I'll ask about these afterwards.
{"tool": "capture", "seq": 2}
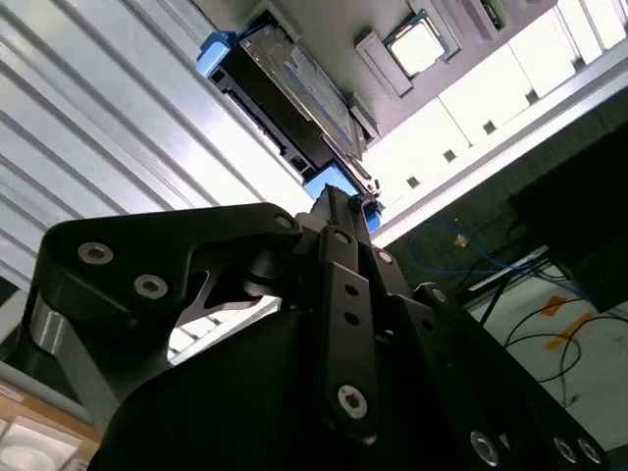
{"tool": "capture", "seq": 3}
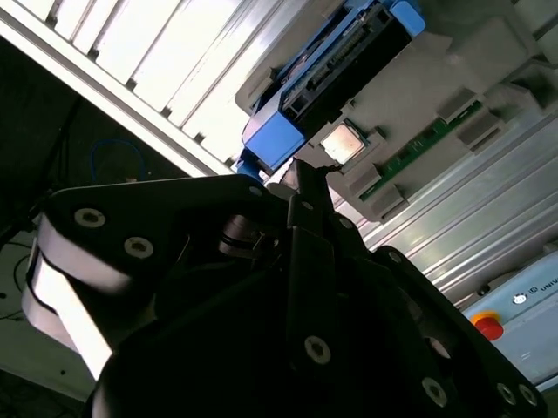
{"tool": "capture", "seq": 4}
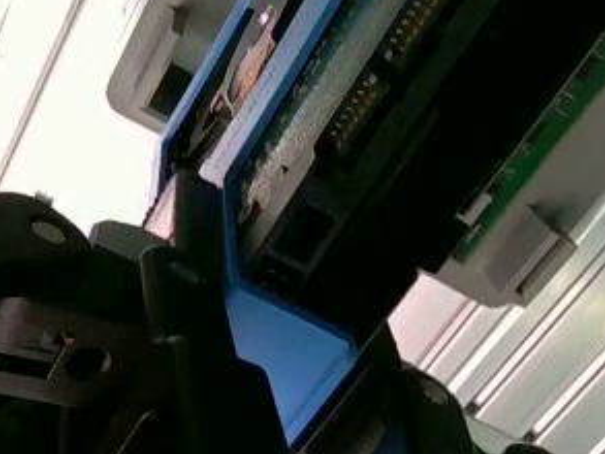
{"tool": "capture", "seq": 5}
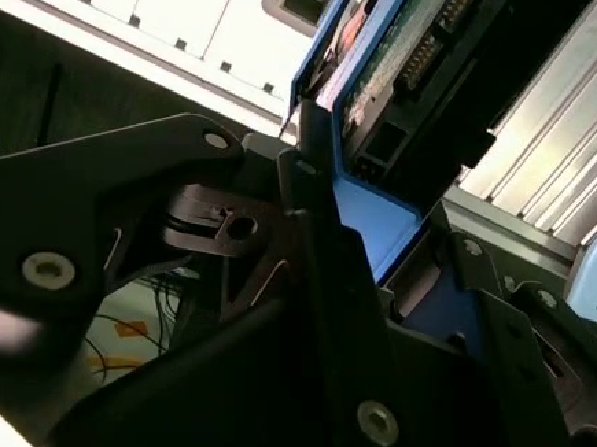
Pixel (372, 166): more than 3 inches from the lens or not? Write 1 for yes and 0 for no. 1
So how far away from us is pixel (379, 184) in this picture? 5.3 inches
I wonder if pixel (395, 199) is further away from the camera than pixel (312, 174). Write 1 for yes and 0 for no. 1
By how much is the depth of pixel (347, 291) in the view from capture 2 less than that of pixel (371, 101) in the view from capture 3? 8.8 inches
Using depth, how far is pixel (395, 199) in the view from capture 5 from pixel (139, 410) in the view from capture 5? 3.5 inches
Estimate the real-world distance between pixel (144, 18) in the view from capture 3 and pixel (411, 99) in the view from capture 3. 9.8 inches
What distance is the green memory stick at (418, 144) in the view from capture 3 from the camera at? 12.8 inches
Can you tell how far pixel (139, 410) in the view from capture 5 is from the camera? 2.5 inches
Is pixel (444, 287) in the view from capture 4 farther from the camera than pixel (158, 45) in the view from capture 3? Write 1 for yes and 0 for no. 1
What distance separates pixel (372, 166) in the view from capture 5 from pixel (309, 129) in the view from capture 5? 0.7 inches
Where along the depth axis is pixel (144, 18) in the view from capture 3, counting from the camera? 11.6 inches
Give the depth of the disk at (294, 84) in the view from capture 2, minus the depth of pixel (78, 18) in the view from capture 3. -4.0 inches
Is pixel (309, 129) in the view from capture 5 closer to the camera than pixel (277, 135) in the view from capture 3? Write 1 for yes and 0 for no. 1
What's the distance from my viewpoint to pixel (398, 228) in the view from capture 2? 15.4 inches
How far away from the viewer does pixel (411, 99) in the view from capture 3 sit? 12.5 inches
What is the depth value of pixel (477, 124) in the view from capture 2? 13.2 inches
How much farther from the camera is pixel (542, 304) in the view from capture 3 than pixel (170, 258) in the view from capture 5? 11.5 inches
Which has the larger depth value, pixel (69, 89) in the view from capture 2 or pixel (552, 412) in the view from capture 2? pixel (69, 89) in the view from capture 2
